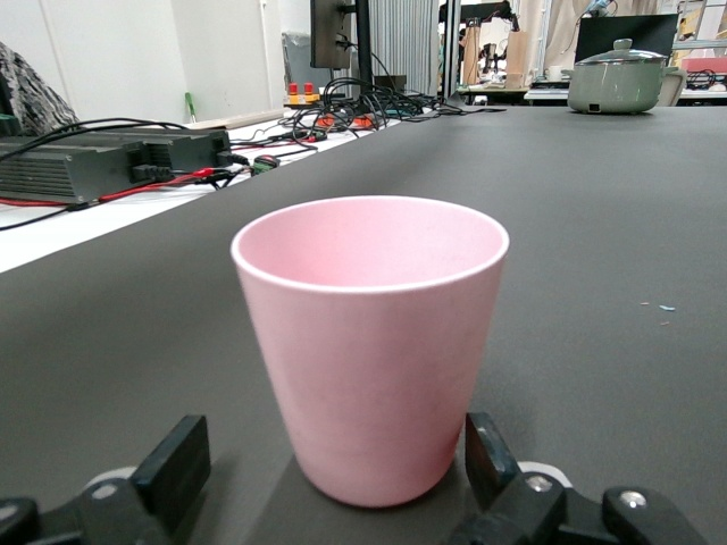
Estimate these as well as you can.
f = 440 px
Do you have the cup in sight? yes
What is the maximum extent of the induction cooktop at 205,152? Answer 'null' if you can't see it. null
